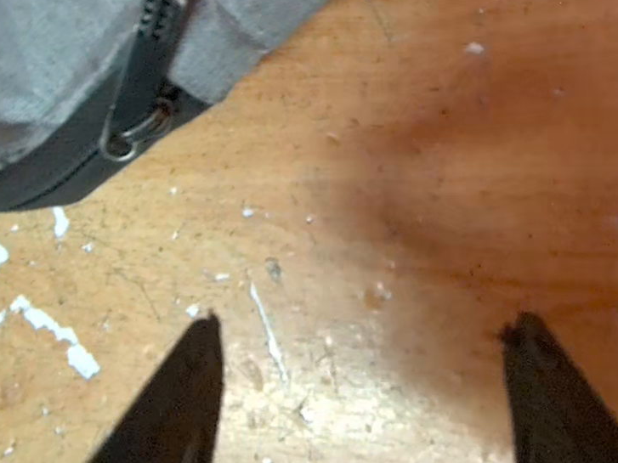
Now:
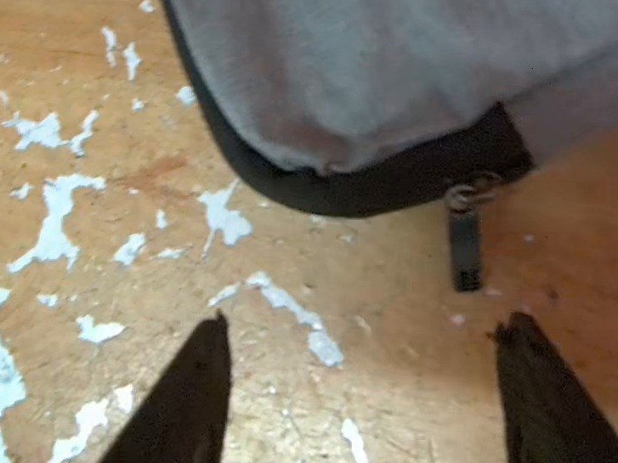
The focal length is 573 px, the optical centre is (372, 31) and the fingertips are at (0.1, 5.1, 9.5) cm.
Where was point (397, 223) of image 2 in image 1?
[130, 222]
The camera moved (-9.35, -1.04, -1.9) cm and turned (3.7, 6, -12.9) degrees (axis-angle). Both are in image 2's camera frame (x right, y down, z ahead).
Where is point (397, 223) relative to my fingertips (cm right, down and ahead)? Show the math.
Same point in image 1: (130, 222)
Lens distortion: small
With the camera's turn undone = (130, 222) rotated by (-3.7, -6, 12.9) degrees = (5, 205)
Shift in x = 5 - 397 = -392 px
Pixels from centre = 5 - 372 = -367 px
Depth = (focal length * move right - pixels from centre * move ahead) / shift = (573 * (-9.35) - (-367) * (-1.9)) / (-392) = (-5357.55 - 697.3) / (-392) = -6054.85 / (-392) = 15.4 cm
Right of the camera ≈ 0.7 cm
Down from the camera ≈ 4.9 cm
Offset = (right, down, depth) - fingertips = (0.7, 4.9, 15.4) - (0.1, 5.1, 9.5) = (0.6, -0.2, 5.9) cm
Is that point where the fingertips would close? no
